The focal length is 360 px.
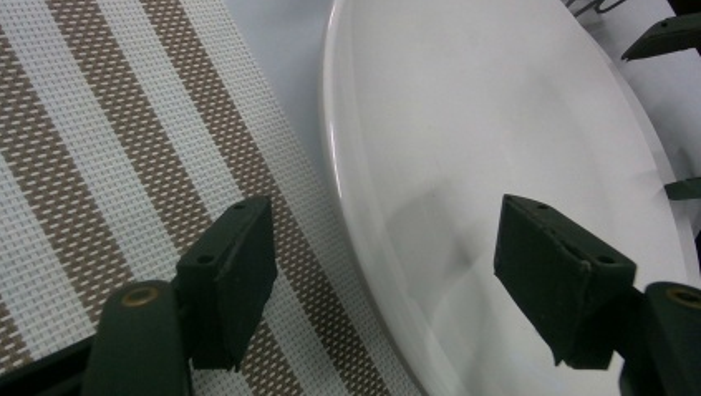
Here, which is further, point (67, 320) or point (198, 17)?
point (198, 17)

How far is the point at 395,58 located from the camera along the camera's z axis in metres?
0.130

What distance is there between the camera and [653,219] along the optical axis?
186 mm

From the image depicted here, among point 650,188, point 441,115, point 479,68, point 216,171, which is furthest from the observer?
point 650,188

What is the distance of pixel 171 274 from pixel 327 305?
46 millimetres

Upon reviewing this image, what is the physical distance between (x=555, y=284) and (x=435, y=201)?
0.047m

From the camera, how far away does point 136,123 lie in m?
0.099

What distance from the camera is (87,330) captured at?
8.2 cm

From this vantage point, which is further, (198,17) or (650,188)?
(650,188)

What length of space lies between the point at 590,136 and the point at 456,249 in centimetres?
13.6

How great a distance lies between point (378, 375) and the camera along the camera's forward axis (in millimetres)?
114

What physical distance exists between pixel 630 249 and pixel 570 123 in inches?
2.77

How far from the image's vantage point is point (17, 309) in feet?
0.255

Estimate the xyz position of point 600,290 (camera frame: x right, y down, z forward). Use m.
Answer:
(0.043, 0.016, 0.062)

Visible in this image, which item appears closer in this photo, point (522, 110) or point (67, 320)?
point (67, 320)

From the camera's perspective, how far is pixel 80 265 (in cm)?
8.5

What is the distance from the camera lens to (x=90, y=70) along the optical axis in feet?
0.318

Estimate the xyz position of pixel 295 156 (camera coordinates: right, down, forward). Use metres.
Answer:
(-0.018, -0.014, 0.121)

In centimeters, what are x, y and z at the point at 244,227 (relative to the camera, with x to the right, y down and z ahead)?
(-2.2, 0.6, 7.3)

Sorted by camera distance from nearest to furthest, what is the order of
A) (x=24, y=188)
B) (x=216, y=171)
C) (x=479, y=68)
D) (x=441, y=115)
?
(x=24, y=188)
(x=216, y=171)
(x=441, y=115)
(x=479, y=68)

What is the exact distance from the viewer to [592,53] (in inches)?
7.86

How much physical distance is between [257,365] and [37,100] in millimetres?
89

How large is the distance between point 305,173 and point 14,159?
0.243 ft
